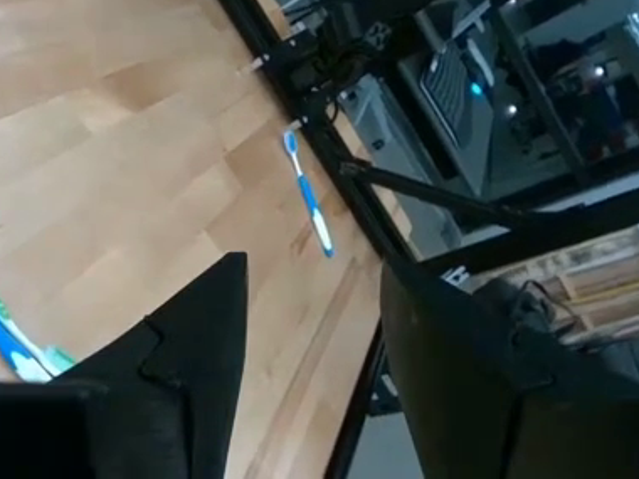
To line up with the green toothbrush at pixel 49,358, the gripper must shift left.
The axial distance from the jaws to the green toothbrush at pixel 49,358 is 23 centimeters.
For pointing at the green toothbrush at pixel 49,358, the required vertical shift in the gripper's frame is down.
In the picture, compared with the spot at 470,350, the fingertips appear higher.
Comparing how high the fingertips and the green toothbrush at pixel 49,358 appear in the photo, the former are higher.
